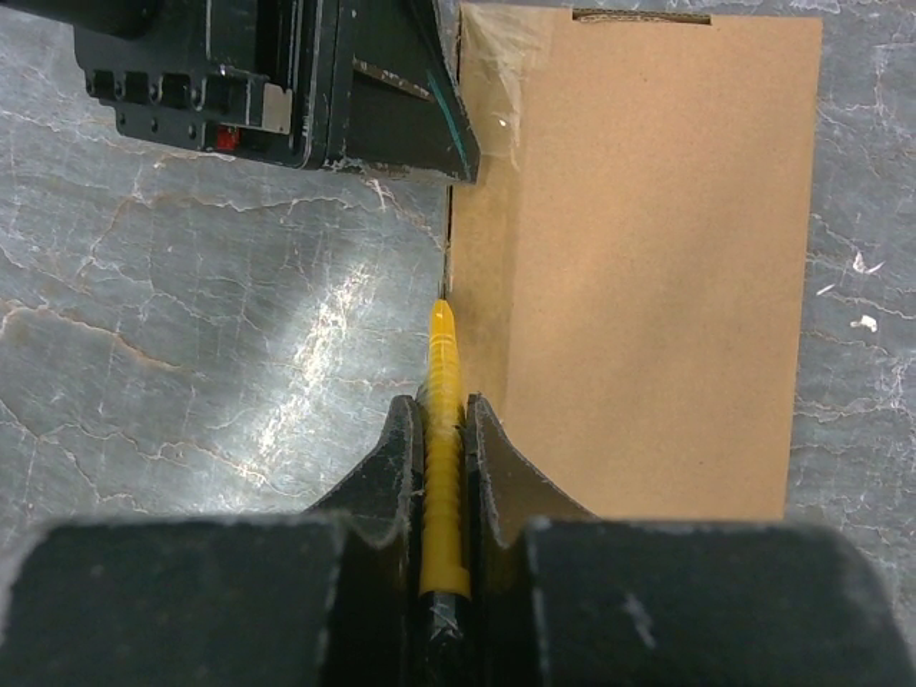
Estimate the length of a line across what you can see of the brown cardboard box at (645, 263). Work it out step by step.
Physical span ≈ 13.4 cm
Edges: (450, 252), (803, 273)
Span in pixels = √((803 − 450)² + (273 − 252)²) = 354 px
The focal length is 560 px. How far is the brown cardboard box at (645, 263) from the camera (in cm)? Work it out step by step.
Depth = focal length × physical span / span in pixels = 560 × 13.4 / 354 = 21.2 cm
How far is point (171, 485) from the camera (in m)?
0.249
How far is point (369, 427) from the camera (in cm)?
24.4
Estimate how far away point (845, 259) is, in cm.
23.3
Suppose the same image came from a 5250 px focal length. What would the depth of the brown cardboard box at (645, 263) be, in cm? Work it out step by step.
Depth = focal length × physical span / span in pixels = 5250 × 13.4 / 354 = 198.7 cm
